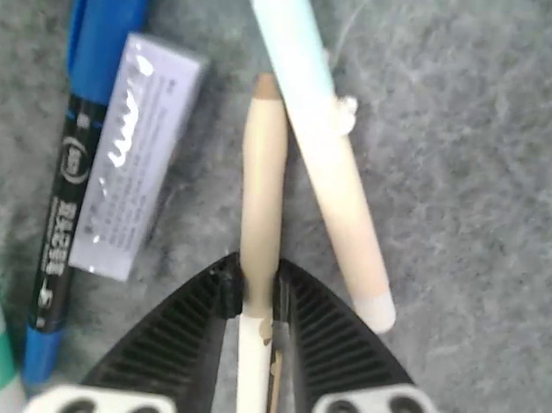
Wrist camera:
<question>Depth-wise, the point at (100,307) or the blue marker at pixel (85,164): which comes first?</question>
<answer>the blue marker at pixel (85,164)</answer>
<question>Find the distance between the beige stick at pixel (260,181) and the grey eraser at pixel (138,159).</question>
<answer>3 centimetres</answer>
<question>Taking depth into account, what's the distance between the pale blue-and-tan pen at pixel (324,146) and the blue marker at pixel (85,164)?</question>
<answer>6 centimetres</answer>
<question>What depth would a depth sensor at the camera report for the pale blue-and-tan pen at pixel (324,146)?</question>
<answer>9 centimetres</answer>
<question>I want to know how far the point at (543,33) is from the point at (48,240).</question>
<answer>14 centimetres</answer>
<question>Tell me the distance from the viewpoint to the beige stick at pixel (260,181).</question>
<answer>10 centimetres</answer>
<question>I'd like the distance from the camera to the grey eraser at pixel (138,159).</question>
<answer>9 centimetres</answer>
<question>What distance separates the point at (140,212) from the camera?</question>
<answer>10 centimetres</answer>
